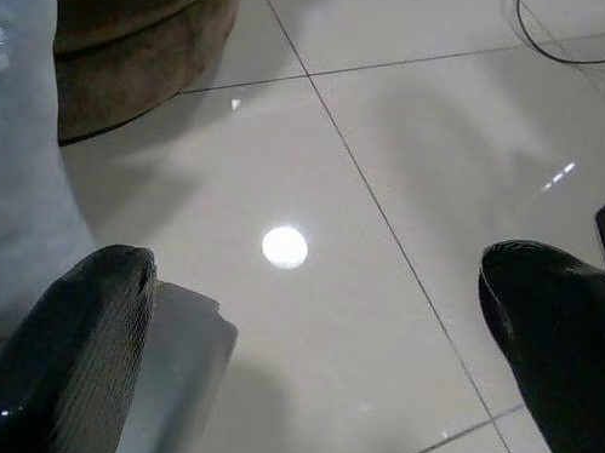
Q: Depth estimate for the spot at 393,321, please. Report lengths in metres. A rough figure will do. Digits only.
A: 0.67
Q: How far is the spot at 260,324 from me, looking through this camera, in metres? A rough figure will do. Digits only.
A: 0.62
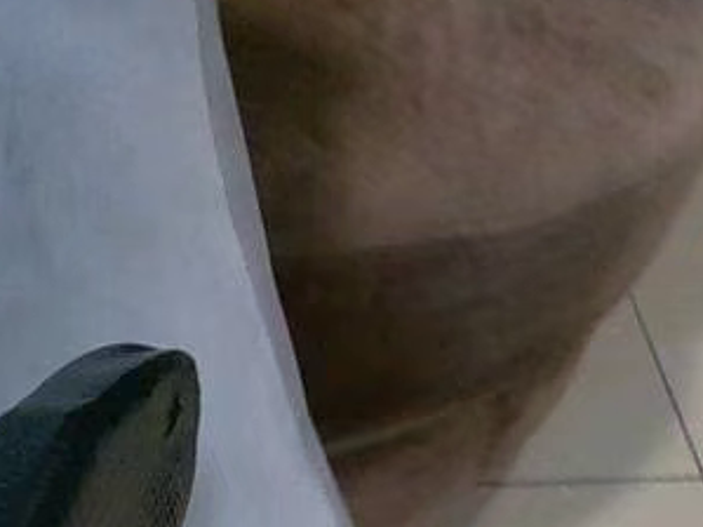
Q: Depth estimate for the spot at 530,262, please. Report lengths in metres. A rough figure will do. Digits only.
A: 0.43
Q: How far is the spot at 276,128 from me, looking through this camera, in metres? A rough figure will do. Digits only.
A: 0.36
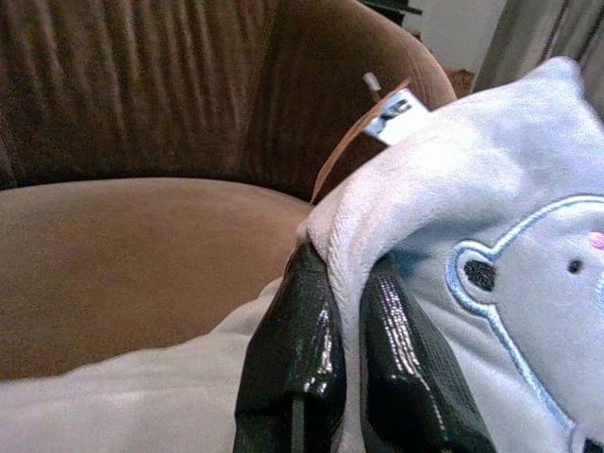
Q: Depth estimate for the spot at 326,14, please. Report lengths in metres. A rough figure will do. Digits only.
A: 0.60
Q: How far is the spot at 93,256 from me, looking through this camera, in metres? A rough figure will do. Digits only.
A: 0.37
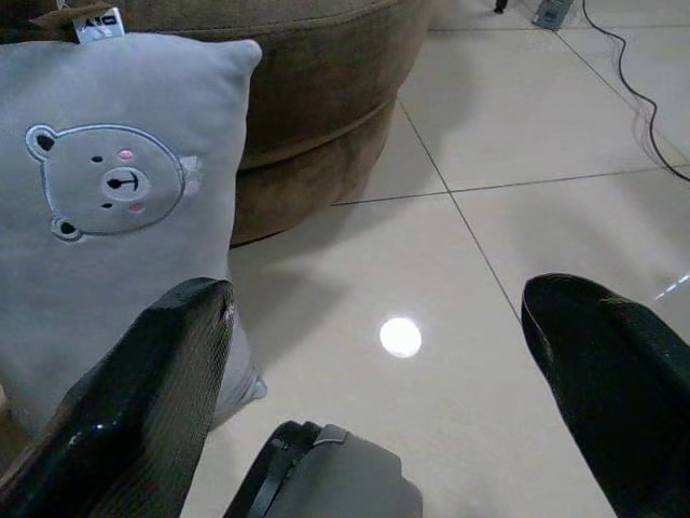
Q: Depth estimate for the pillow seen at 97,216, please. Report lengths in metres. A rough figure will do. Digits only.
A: 0.28
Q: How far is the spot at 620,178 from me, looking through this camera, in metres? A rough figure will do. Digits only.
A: 0.89
